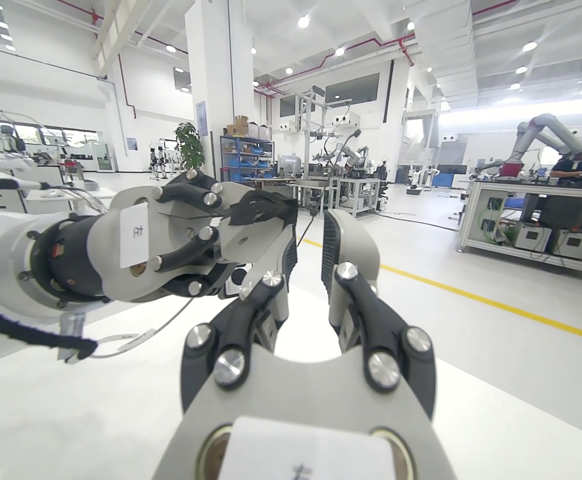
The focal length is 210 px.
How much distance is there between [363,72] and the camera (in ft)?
19.677

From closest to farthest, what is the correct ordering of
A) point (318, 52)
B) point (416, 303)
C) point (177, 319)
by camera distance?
point (177, 319)
point (416, 303)
point (318, 52)

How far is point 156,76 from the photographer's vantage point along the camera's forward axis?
18.791ft

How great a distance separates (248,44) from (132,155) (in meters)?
4.446

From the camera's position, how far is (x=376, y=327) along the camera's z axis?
6.7cm

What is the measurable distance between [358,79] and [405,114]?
1.787 metres

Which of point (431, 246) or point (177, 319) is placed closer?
point (177, 319)

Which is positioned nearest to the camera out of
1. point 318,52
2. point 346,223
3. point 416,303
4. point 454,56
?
point 346,223

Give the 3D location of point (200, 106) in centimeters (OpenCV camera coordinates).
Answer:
(-234.3, -255.8, 438.9)

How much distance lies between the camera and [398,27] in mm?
4394

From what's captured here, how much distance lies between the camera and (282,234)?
0.116 meters

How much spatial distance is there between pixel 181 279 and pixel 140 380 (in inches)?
14.26

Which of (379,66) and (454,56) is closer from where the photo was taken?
(454,56)

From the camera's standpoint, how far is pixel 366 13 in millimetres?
3971

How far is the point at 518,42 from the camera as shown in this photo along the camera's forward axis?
161.02 inches

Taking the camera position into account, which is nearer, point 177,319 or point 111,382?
point 111,382

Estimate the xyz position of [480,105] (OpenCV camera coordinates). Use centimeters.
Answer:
(463.1, -319.5, 545.4)

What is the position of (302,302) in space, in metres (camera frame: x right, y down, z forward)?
(-0.018, 0.211, 0.548)

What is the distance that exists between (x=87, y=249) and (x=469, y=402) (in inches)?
20.51

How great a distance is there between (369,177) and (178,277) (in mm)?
4356

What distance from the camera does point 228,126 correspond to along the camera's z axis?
14.680ft

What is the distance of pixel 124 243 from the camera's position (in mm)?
124

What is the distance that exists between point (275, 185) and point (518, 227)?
12.972ft
